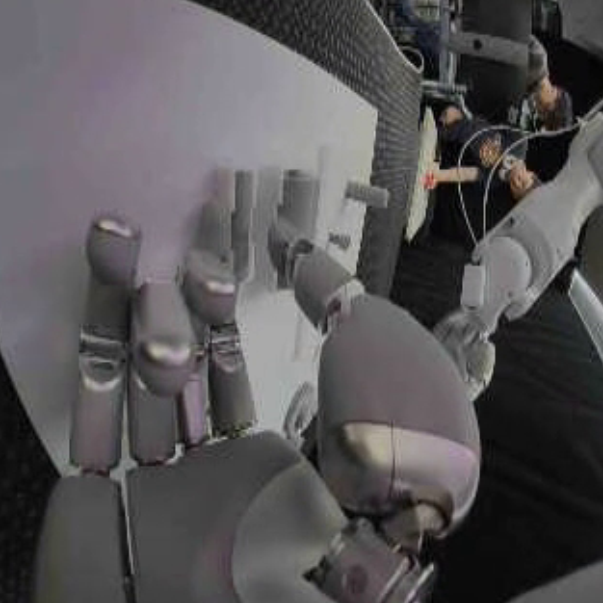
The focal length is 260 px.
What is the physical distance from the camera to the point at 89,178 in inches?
2.78

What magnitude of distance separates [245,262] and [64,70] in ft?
0.378

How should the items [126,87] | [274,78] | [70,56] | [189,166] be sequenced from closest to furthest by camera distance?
[70,56] → [126,87] → [189,166] → [274,78]

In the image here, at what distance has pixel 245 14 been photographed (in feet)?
0.350

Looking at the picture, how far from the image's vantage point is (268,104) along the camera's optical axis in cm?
14.1

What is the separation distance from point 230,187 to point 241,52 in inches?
2.48

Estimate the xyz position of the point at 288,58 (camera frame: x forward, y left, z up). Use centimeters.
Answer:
(14.3, 0.4, 13.0)

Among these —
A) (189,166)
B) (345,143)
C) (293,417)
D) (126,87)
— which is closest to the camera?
(126,87)

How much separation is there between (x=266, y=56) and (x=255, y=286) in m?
0.123

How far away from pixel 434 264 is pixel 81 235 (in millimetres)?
2552

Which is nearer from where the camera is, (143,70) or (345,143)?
(143,70)

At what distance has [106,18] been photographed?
54 mm

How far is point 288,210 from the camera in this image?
0.149m

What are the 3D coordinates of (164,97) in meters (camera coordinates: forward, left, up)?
(0.087, 0.057, 0.071)

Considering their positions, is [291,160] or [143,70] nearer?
[143,70]

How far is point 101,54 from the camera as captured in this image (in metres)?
0.058

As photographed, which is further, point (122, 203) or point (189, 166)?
point (189, 166)

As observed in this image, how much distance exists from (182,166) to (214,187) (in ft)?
0.075

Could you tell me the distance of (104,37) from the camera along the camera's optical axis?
0.185ft

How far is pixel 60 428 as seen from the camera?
8.0 centimetres

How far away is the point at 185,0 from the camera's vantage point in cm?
7.7

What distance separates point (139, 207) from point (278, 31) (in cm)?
12.8

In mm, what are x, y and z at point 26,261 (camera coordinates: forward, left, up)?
(56, 97, 10)
